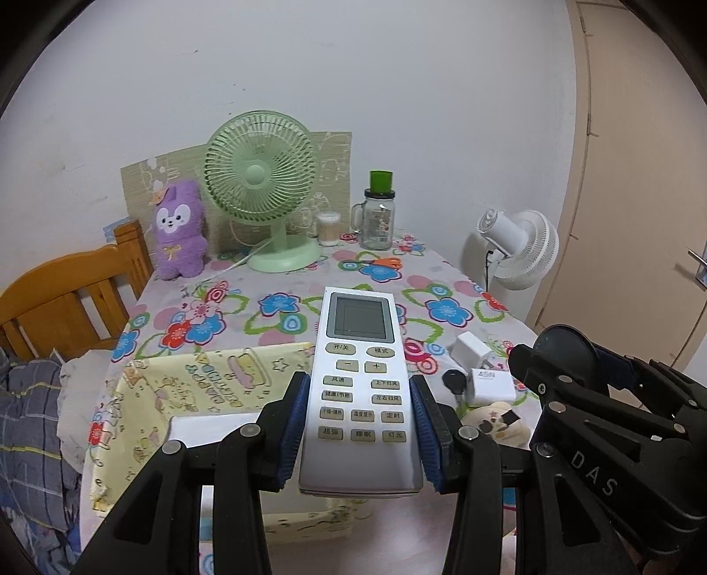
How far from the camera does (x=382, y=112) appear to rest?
56.5 cm

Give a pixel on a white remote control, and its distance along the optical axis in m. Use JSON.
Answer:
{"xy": [360, 389], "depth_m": 0.109}

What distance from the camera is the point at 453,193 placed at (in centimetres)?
77.4

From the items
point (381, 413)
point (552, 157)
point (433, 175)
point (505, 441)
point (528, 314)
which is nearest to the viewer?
point (381, 413)

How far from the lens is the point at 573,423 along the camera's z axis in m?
0.06

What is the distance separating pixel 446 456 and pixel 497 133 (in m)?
0.99

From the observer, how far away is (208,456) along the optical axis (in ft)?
0.22

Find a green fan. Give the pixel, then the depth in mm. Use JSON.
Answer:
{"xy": [261, 186], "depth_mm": 397}

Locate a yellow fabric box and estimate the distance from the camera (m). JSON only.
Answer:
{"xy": [208, 381], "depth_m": 0.224}

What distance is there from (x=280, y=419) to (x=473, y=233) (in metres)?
0.98

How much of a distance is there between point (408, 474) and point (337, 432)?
0.03 m

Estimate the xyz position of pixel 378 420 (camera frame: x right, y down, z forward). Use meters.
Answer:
(0.009, 0.043, 0.098)

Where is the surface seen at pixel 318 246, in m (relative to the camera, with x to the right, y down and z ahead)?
(-0.086, -0.146, 0.614)

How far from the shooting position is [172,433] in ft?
0.74

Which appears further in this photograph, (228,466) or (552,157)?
(552,157)

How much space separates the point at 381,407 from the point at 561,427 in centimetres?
6.9

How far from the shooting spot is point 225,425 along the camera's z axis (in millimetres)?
246

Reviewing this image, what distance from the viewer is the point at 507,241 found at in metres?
0.73

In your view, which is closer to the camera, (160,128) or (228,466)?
(228,466)

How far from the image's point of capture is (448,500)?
0.20 metres
